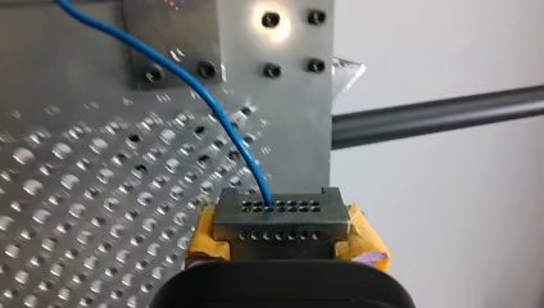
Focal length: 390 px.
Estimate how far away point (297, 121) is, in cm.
26.5
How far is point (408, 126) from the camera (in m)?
0.33
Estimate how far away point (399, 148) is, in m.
0.36
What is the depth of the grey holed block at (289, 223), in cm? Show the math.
True size ~ 4.2 cm
Edge pixels: (212, 223), (349, 223)
Size in pixels = 349 - 212 = 137 px
Depth = focal length * true size / size in pixels = 390 * 4.2 / 137 = 12.0 cm
